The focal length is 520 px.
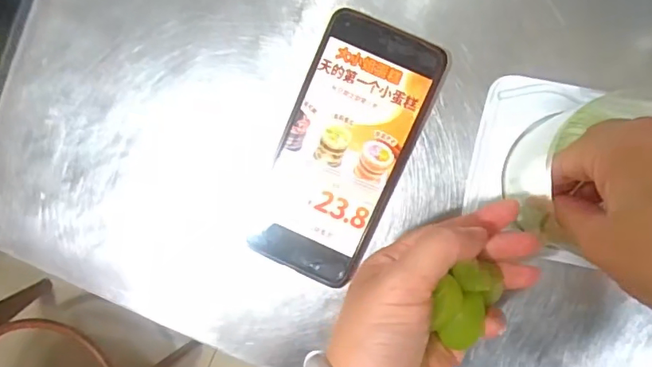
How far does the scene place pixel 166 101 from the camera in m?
0.346

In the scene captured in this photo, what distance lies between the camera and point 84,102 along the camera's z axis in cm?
34.9

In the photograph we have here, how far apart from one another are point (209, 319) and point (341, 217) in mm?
114

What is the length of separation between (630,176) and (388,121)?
152mm

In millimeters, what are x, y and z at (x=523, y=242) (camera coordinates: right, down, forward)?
(105, 31, 275)

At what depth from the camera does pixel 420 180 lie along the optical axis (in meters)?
0.329

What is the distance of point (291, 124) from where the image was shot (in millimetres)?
327

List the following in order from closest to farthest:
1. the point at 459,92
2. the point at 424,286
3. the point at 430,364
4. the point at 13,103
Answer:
the point at 424,286
the point at 430,364
the point at 459,92
the point at 13,103

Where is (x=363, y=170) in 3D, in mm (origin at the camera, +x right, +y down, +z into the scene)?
(23, -8, 324)

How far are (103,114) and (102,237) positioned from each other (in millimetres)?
83

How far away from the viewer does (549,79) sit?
1.044ft

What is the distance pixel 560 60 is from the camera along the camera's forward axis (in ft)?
1.051

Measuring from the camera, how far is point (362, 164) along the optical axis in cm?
32.4

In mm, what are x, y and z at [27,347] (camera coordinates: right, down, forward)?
(-696, 383, 1231)

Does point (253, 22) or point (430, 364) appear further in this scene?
point (253, 22)

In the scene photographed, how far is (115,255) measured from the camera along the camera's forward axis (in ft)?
1.165

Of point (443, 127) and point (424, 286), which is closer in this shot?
point (424, 286)

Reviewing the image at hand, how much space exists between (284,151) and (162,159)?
83mm

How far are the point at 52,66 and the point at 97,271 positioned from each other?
0.138 metres

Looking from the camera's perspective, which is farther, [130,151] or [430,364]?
[130,151]

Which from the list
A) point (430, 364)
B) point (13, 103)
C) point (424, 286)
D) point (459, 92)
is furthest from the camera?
point (13, 103)

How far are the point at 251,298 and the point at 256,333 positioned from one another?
0.024 m

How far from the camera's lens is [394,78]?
31.8 centimetres
